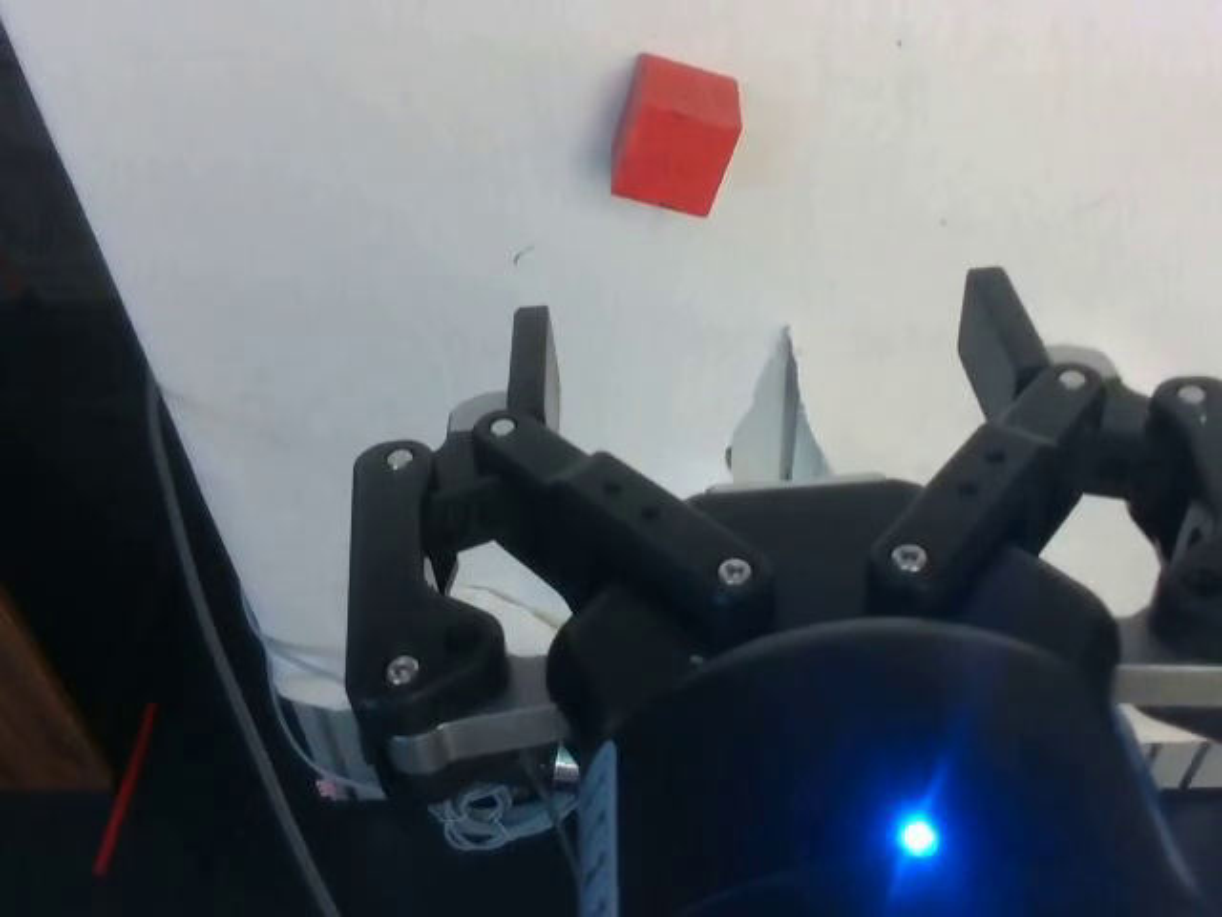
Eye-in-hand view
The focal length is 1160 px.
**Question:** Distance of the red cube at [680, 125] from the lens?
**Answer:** It's about 52.4 cm away.

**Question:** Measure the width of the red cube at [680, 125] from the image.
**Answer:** The red cube at [680, 125]: about 5.3 cm.

